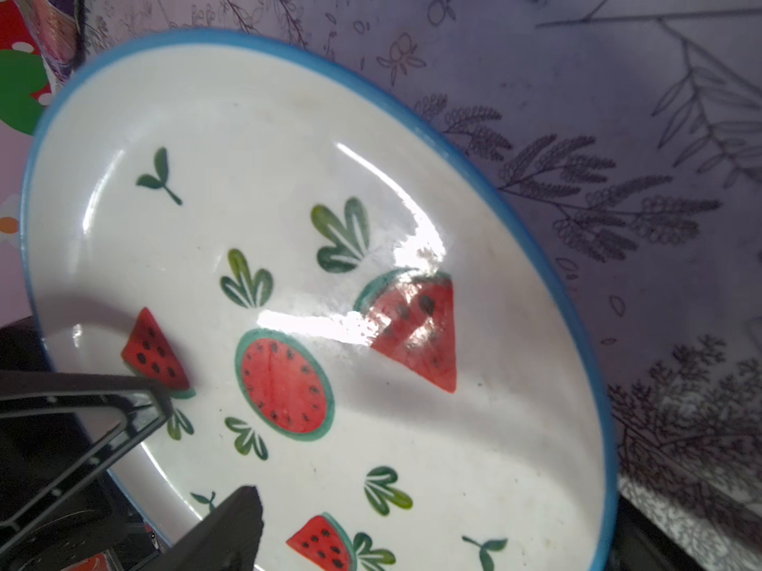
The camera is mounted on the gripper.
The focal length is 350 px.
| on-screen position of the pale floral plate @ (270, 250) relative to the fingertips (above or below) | above |
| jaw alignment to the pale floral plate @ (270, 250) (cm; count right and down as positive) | [-4, -5] |
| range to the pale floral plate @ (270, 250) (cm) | 10 |
